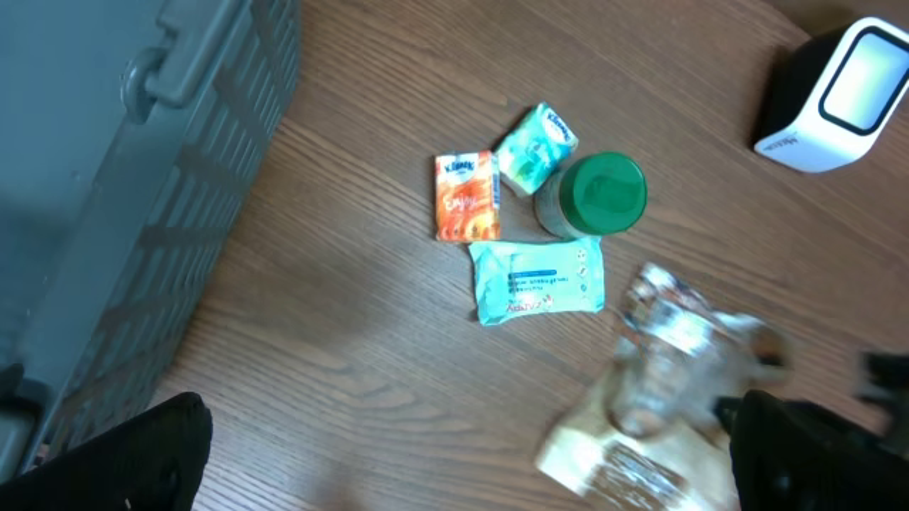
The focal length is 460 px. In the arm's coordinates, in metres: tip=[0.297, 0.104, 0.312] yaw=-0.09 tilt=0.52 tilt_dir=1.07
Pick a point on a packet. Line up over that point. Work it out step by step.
Packet: at (537, 278)
Spot straight below the gripper: (373, 299)
Gap right in the image ≈ 0.148 m
Gap up in the image ≈ 0.019 m
Image right, in the arm's axes = (cos(yaw), sin(yaw)) = (cos(-0.09), sin(-0.09)) = (0.996, -0.090)
Image up, in the arm's axes = (-sin(yaw), cos(yaw)) = (0.090, 0.996)
Move = gap right × image right + gap up × image up = 0.148 × (0.996, -0.090) + 0.019 × (0.090, 0.996) = (0.149, 0.006) m
New position = tip + move = (0.297, 0.104) + (0.149, 0.006) = (0.446, 0.110) m
Length of the move = √(0.149² + 0.006²) = 0.149 m
Lined up already (within 0.02 m)? 0.149 ≥ 0.02, so no
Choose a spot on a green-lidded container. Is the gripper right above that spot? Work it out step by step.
Green-lidded container: at (591, 198)
Spot straight below the gripper: (373, 299)
Gap right in the image ≈ 0.151 m
Gap up in the image ≈ 0.083 m
Image right, in the arm's axes = (cos(yaw), sin(yaw)) = (cos(-0.09), sin(-0.09)) = (0.996, -0.090)
Image up, in the arm's axes = (-sin(yaw), cos(yaw)) = (0.090, 0.996)
Move = gap right × image right + gap up × image up = 0.151 × (0.996, -0.090) + 0.083 × (0.090, 0.996) = (0.158, 0.069) m
New position = tip + move = (0.297, 0.104) + (0.158, 0.069) = (0.455, 0.173) m
Length of the move = √(0.158² + 0.069²) = 0.172 m
Lined up (within 0.02 m)? 0.172 ≥ 0.02, so no
